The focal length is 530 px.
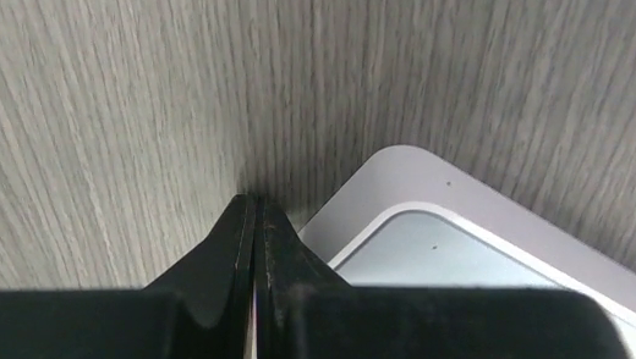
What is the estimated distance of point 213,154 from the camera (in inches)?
5.45

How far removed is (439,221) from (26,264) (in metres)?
0.13

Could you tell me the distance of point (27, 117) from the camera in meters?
0.13

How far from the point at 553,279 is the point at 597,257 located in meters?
0.03

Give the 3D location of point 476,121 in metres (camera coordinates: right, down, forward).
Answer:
(0.038, -0.014, 0.134)

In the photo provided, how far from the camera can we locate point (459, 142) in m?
0.14

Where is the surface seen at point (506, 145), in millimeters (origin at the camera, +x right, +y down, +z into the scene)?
(47, -9, 138)

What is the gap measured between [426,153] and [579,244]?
2.12 inches

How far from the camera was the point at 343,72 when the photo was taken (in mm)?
124

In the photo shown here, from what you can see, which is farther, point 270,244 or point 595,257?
point 595,257

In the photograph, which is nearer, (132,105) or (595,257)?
(132,105)

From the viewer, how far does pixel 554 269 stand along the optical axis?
134 mm

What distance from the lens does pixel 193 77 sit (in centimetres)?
12.4

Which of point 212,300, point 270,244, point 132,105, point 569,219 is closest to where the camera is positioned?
point 212,300

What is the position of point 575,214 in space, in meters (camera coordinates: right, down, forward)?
(0.070, 0.009, 0.153)

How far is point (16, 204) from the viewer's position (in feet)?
0.49

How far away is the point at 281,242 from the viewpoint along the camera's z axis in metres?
0.11

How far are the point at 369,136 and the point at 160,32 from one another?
0.188ft

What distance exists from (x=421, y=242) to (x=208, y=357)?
0.09 metres

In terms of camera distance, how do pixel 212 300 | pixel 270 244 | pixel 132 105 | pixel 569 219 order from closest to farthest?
pixel 212 300 < pixel 270 244 < pixel 132 105 < pixel 569 219

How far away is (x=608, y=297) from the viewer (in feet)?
0.46

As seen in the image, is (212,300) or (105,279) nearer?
(212,300)

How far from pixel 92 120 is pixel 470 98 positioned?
9.5cm
